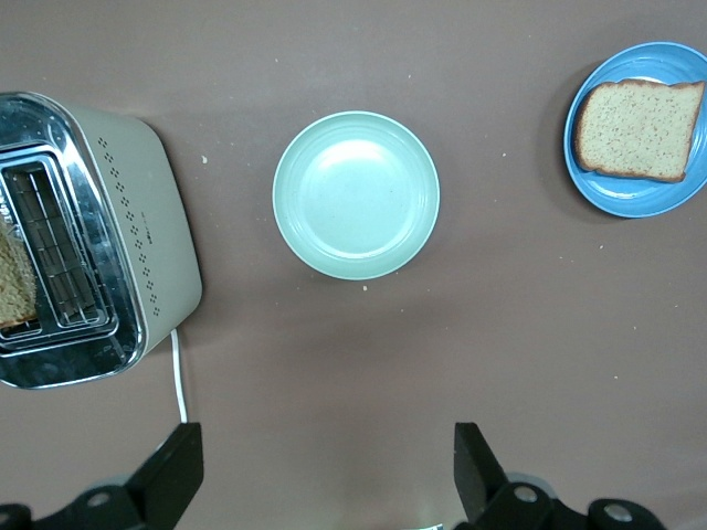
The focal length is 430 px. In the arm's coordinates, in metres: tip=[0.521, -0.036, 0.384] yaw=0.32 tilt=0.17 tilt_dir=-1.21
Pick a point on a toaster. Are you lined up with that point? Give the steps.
Toaster: pixel (92, 203)
Going straight down, the gripper lands at: (346, 241)
Error right in the image ≈ -0.203 m
Error up in the image ≈ 0.071 m
Image right, in the arm's axes = (cos(yaw), sin(yaw)) = (cos(0.32), sin(0.32)) = (0.949, 0.315)
Image up, in the arm's axes = (-sin(yaw), cos(yaw)) = (-0.315, 0.949)
Move = error right × image right + error up × image up = -0.203 × (0.949, 0.315) + 0.071 × (-0.315, 0.949) = (-0.215, 0.003) m
Target = tip + move = (0.521, -0.036) + (-0.215, 0.003) = (0.306, -0.033) m
Distance to move = √((-0.215)² + 0.003²) = 0.215 m
Lined up (within 0.02 m)? 0.215 ≥ 0.02, so no
